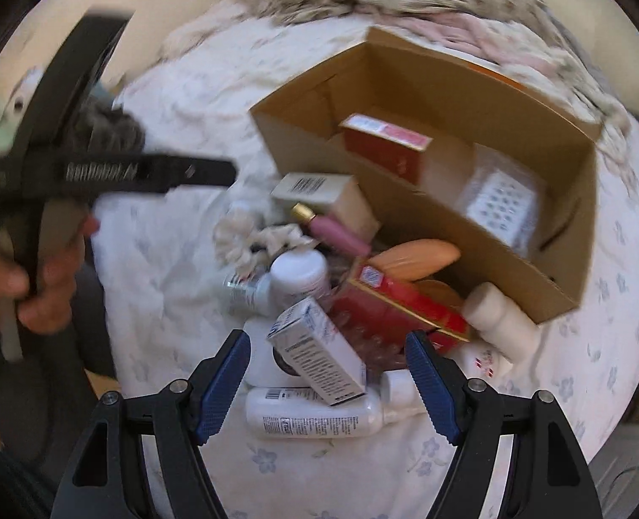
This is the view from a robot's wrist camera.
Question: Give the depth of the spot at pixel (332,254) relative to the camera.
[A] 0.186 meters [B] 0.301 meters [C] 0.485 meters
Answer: [A] 0.186 meters

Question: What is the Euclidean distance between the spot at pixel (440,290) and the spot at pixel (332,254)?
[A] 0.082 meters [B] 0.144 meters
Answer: [A] 0.082 meters

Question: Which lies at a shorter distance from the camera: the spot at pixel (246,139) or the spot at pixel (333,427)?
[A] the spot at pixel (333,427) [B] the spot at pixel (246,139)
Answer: [A] the spot at pixel (333,427)

